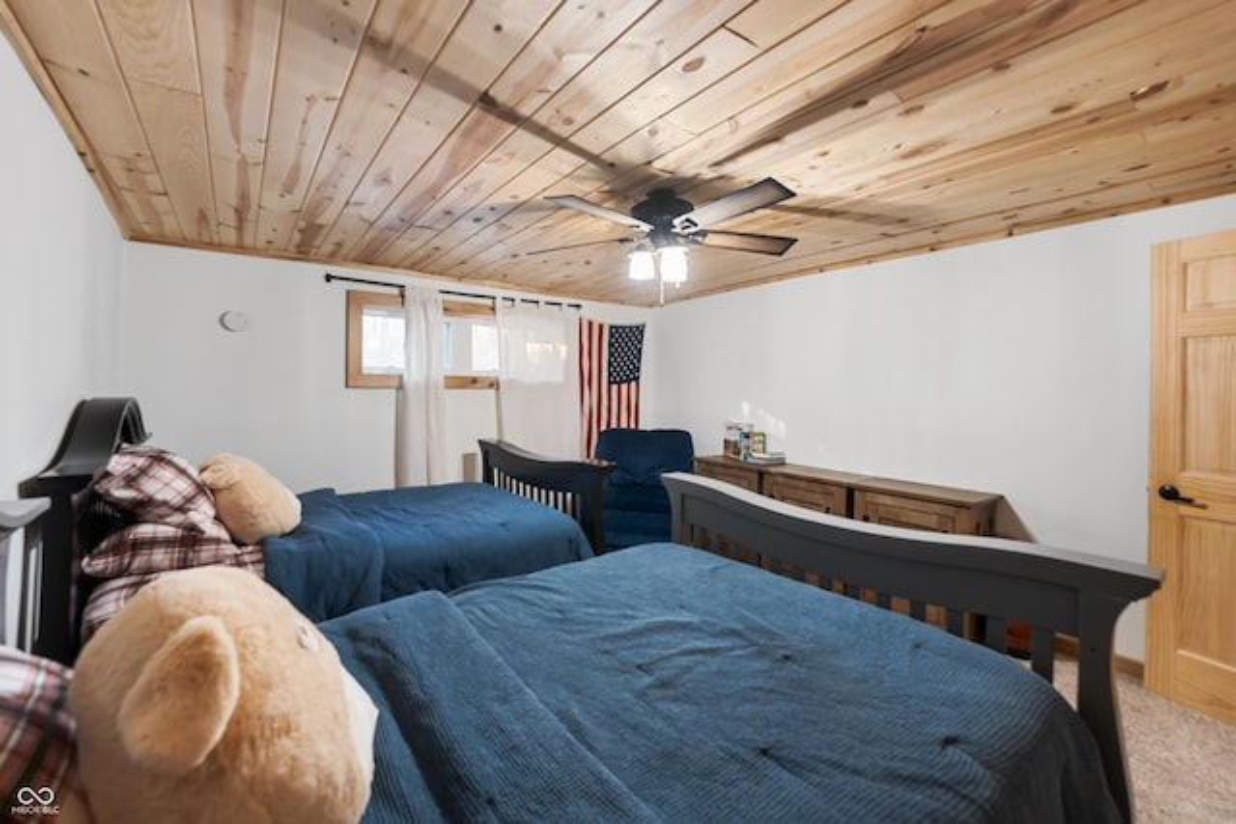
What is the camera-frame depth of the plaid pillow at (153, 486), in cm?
167.1
